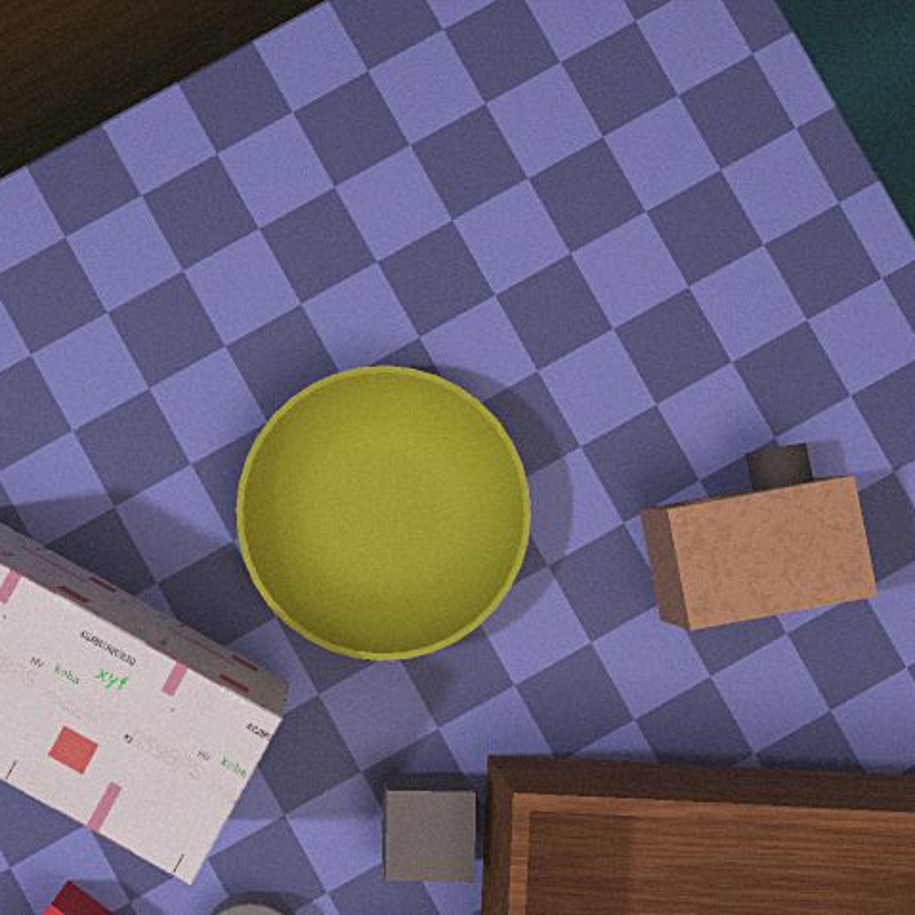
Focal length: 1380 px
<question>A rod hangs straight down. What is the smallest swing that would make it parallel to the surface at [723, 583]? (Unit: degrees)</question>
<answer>90°.</answer>
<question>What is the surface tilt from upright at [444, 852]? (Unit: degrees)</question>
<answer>90°.</answer>
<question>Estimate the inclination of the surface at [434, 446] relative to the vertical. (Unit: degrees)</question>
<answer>58°.</answer>
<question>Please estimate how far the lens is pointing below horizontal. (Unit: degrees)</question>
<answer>84°.</answer>
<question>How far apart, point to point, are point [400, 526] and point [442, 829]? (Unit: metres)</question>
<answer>0.137 m.</answer>
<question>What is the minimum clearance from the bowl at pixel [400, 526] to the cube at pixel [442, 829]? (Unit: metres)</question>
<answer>0.056 m.</answer>
